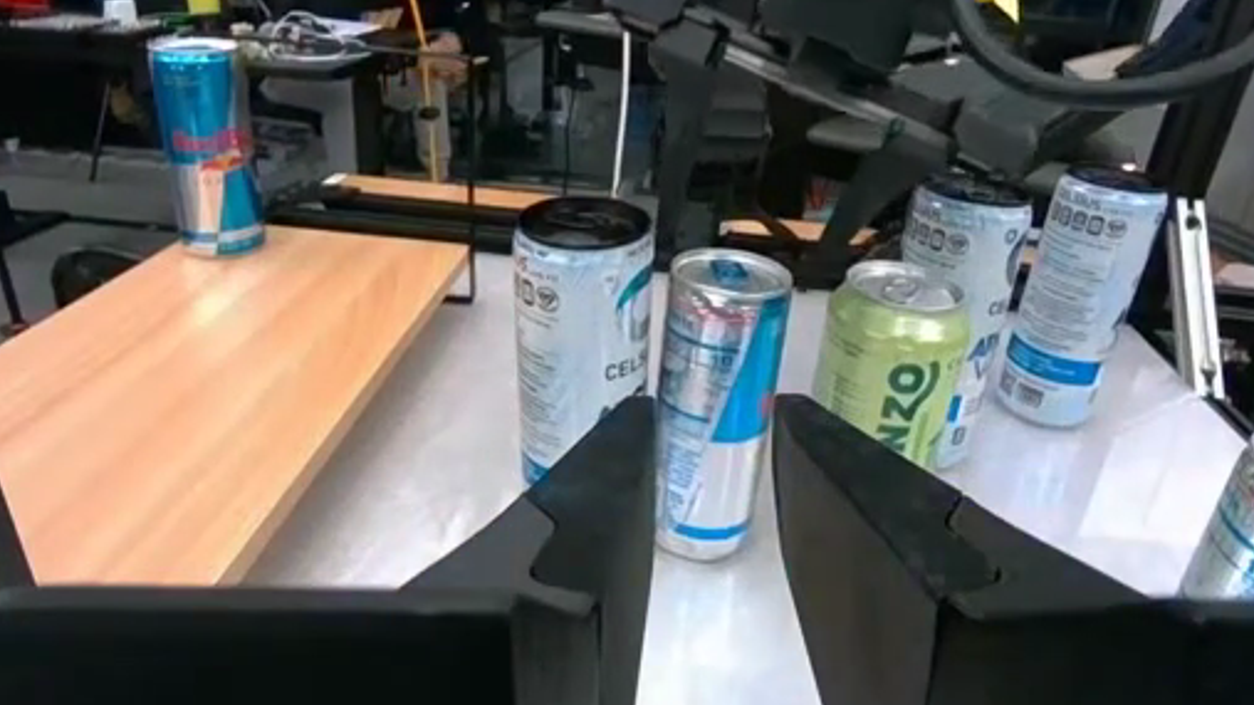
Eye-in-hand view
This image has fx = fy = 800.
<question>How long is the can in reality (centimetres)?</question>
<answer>Around 13.8 centimeters</answer>
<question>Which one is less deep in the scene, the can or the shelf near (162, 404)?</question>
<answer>The shelf</answer>
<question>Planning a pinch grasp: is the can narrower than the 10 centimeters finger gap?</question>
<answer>Yes</answer>
